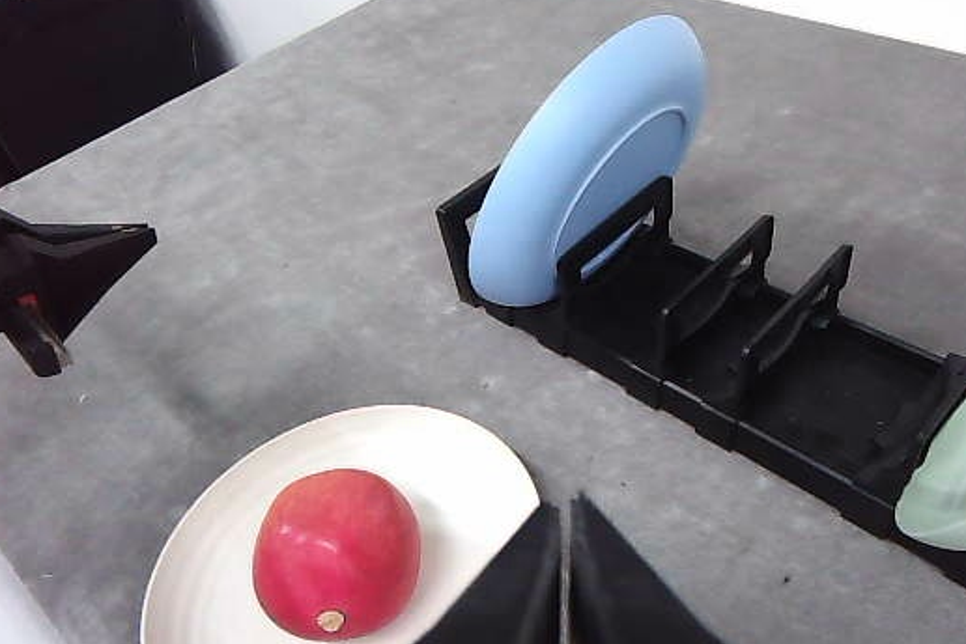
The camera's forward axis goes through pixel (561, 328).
Taking the camera as the origin, where is the pomegranate? Express it as x, y, z in centimetres along x right, y down, z forward. Answer: [-10.0, 10.5, 37.5]
